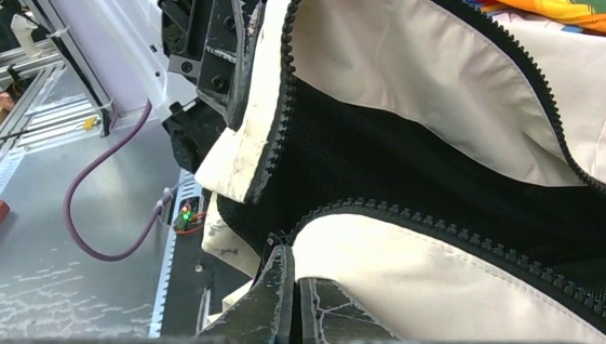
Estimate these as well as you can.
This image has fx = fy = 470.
The depth of the zipper at [539, 92] is 21.5cm.
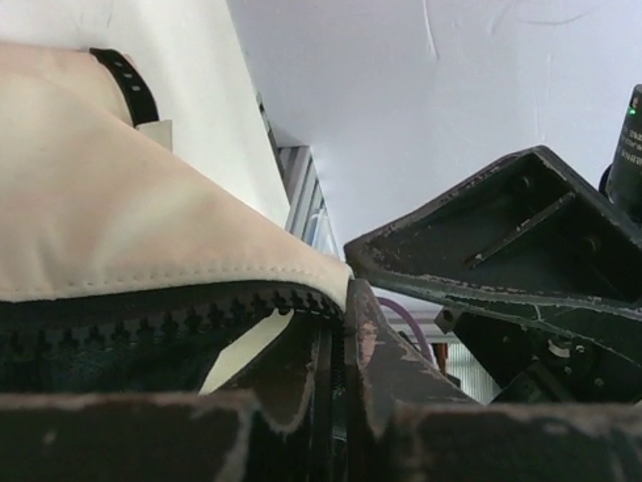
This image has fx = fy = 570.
The depth of the spot at pixel [376, 86] is 52.1cm.
